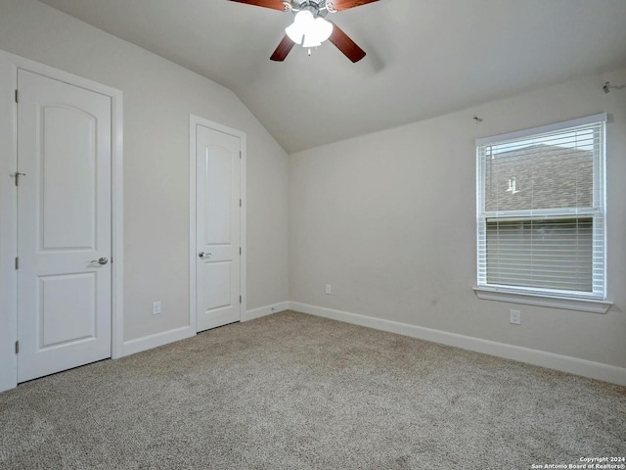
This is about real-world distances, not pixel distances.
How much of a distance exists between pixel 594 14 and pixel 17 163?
428 centimetres

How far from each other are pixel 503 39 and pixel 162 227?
3.47 meters

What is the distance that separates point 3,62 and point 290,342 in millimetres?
3321

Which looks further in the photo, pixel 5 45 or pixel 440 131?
pixel 440 131

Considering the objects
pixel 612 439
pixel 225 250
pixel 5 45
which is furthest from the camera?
pixel 225 250

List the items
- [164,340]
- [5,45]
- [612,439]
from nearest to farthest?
[612,439], [5,45], [164,340]

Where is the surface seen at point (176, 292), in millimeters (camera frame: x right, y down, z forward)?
(-1474, 618, 3299)

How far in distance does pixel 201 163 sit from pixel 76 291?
1771mm

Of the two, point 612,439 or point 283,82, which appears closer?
point 612,439

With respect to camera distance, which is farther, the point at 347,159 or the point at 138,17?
the point at 347,159

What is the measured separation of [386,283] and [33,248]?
133 inches

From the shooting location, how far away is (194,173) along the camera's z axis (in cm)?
346

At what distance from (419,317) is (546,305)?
1.17 m

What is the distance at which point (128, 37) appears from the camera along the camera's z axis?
9.37 feet

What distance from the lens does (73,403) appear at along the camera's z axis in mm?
2045

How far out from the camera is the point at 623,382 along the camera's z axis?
2309mm

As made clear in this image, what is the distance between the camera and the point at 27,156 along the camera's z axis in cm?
236

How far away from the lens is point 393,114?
3.41m

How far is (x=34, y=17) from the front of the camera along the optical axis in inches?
94.5

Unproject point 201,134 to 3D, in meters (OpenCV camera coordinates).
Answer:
(-1.29, -1.16, 3.54)

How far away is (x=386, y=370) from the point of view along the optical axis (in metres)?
2.57

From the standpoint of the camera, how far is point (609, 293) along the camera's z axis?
2375 mm

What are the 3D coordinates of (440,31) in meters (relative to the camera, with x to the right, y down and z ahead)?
(1.03, -1.64, 2.47)
